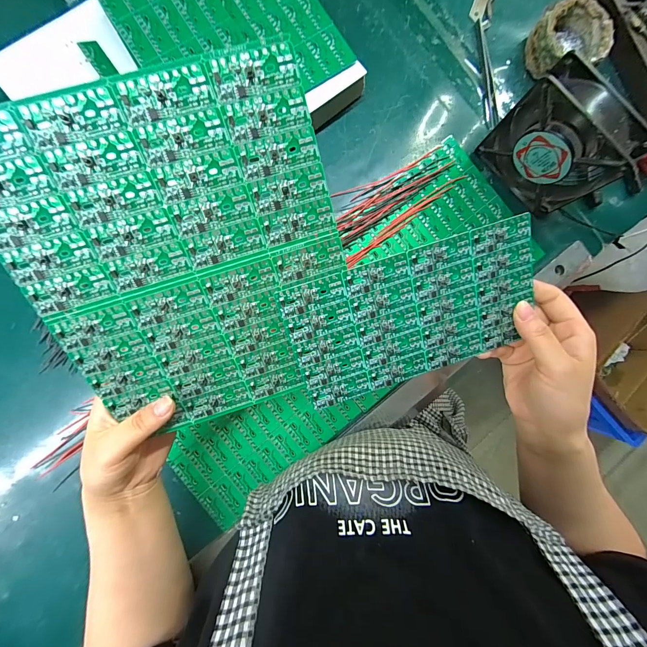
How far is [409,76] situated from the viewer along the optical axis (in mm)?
381

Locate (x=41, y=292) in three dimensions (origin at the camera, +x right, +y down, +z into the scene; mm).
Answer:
(-167, -19, 185)

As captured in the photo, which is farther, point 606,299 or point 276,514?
point 606,299

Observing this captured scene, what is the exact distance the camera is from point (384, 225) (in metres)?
0.370

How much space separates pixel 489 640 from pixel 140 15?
1.789 ft

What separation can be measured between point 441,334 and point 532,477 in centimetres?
17.8

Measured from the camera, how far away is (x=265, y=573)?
20.3 centimetres

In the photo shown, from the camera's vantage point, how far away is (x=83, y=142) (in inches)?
6.37

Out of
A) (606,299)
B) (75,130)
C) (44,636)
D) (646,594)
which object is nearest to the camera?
(75,130)

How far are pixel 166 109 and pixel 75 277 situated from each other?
0.110 metres

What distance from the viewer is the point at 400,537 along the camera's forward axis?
0.222 m

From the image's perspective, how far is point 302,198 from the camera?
0.633 ft

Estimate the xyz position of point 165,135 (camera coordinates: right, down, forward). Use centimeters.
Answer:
(-8.6, -10.3, 16.7)

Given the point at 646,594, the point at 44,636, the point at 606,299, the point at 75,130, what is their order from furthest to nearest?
the point at 606,299 → the point at 44,636 → the point at 646,594 → the point at 75,130

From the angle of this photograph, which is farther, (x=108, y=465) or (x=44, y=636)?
(x=44, y=636)

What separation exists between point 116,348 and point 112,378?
0.94 inches

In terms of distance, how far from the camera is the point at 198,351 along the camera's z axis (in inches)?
8.56

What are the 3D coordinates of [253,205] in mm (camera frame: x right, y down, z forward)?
(-43, -73, 189)

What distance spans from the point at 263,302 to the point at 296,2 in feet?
1.181

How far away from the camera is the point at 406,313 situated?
22.8cm

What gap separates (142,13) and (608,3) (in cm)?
54.1

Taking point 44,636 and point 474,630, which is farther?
point 44,636

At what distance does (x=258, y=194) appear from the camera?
0.613 feet
